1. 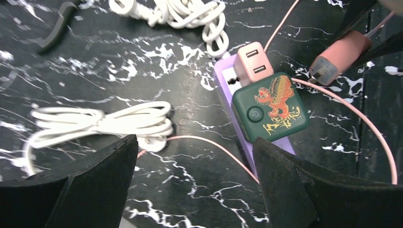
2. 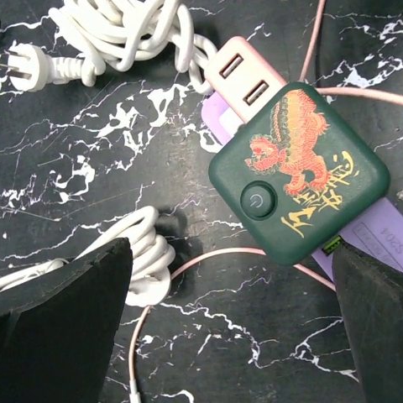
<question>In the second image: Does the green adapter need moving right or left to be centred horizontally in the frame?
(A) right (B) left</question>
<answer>B</answer>
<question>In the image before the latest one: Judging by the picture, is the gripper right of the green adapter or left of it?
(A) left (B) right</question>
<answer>A</answer>
